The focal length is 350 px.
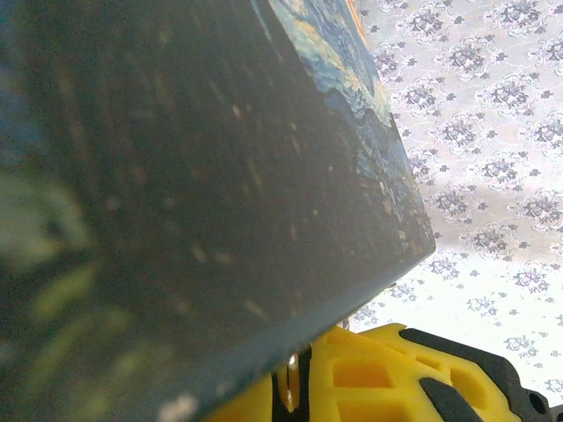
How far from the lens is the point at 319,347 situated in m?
0.075

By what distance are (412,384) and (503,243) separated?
58.0cm

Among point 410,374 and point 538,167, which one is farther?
point 538,167

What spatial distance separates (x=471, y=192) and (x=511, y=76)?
0.178 metres

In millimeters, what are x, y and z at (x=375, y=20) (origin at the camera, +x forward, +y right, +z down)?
(563, 157, -314)

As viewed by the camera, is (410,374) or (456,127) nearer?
(410,374)

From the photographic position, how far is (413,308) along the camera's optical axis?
60.5 cm

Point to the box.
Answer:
(220,176)

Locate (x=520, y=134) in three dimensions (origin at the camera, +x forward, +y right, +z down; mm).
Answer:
(509, 359, -114)

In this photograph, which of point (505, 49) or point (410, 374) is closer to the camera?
point (410, 374)

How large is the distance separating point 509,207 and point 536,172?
0.061 metres

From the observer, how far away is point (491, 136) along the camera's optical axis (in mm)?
523

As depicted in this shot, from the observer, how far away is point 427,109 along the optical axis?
553mm

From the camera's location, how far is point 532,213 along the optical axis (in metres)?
0.517

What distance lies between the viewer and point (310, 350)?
0.073 m

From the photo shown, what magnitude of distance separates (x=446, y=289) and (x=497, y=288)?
0.075m

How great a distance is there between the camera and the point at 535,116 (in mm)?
499

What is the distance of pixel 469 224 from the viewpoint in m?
0.552
